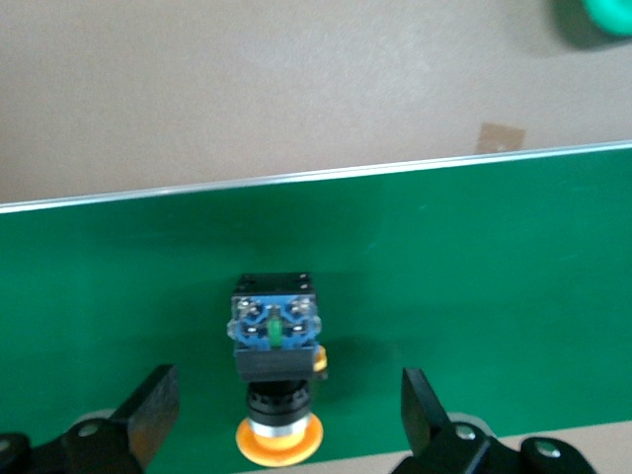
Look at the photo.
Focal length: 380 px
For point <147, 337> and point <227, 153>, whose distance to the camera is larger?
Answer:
point <227, 153>
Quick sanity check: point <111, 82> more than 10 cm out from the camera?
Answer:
Yep
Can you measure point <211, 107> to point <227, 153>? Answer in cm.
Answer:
2.7
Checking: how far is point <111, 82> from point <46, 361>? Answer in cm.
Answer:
15.1
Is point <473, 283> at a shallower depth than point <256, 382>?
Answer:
Nope
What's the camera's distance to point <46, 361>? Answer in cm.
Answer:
17.8
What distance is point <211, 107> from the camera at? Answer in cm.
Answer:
22.0
